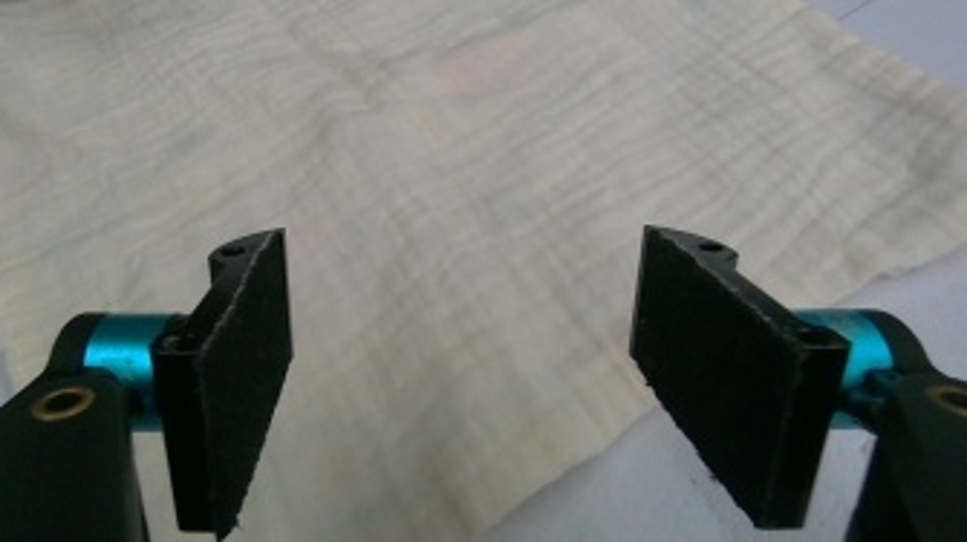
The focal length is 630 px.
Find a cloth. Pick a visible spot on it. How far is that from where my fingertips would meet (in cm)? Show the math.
Where the fingertips would meet: pixel (447, 286), depth ≈ 11.2 cm
Cloth: pixel (422, 151), depth ≈ 21.1 cm
Forward = object depth − fingertip depth = 21.1 − 11.2 = 9.9 cm
Right of the fingertips ≈ 0.0 cm
Down from the fingertips ≈ -4.0 cm
Straight-line distance = √(forward² + right² + down²) = √(9.9² + 0.0² + (-4.0)²) = 10.7 cm
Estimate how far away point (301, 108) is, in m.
0.232
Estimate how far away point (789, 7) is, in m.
0.231
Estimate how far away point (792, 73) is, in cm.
21.1
